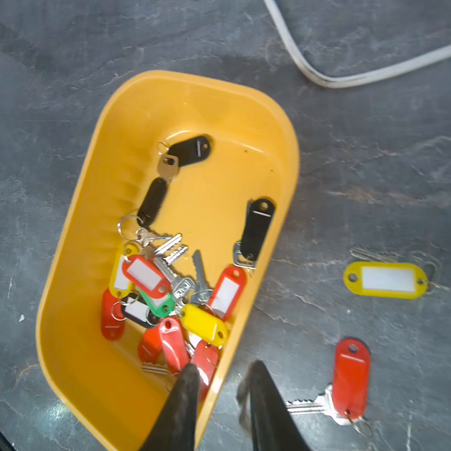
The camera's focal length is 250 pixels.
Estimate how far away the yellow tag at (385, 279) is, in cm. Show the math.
True span ~ 2.2 cm
Endpoints: (384, 296), (387, 263)
Span in pixels = sqrt((387 - 384)**2 + (296 - 263)**2) = 33 px
Depth = focal length * true span / span in pixels = 250 * 2.2 / 33 = 16.7 cm
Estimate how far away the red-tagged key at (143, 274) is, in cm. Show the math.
True span ~ 4.7 cm
Endpoints: (127, 259), (166, 294)
Span in pixels = sqrt((166 - 127)**2 + (294 - 259)**2) = 52 px
Depth = focal length * true span / span in pixels = 250 * 4.7 / 52 = 22.6 cm
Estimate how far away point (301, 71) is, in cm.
20.4
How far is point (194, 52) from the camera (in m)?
0.251
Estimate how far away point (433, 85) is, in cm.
17.3
